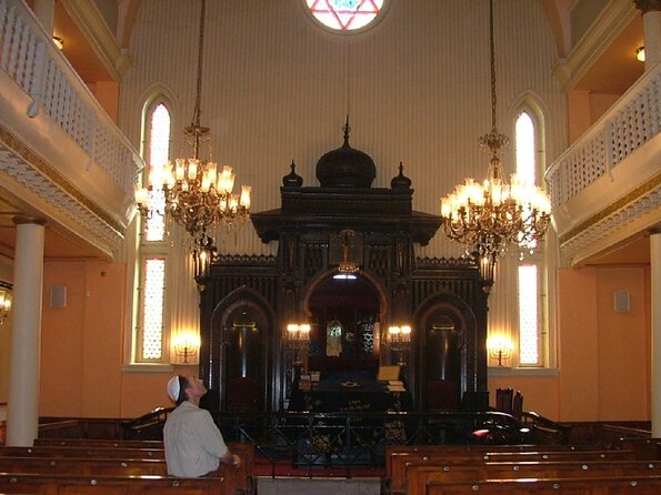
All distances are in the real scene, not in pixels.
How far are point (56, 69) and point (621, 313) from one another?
12.6 m

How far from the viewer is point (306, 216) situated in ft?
59.6

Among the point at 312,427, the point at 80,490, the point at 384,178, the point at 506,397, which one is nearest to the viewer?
the point at 80,490

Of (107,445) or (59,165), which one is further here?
(59,165)

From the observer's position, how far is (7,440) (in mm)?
13604

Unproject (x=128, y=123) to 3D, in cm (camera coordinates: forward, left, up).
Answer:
(1997, 450, 276)

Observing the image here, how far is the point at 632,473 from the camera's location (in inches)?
334

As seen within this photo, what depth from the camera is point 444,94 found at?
20242 mm

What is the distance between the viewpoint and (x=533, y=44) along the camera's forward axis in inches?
801

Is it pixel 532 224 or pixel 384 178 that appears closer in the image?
pixel 532 224

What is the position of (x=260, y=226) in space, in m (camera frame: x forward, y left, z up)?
(18.48, 1.44, 0.42)

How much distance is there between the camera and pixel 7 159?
38.9 ft

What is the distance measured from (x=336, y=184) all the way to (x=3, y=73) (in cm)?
905

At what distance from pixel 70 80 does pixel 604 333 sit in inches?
475

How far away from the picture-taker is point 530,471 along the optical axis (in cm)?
866

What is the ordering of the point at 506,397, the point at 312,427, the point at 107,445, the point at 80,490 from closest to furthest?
the point at 80,490 → the point at 107,445 → the point at 312,427 → the point at 506,397

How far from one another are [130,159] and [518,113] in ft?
28.6

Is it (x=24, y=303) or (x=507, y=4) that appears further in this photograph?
(x=507, y=4)

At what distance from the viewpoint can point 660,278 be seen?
13.9 metres

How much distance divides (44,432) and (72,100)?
5.51 metres

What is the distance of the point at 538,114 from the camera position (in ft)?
66.9

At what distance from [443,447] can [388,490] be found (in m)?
0.91

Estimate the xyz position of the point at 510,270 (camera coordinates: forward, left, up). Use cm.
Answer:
(1972, -398, -50)
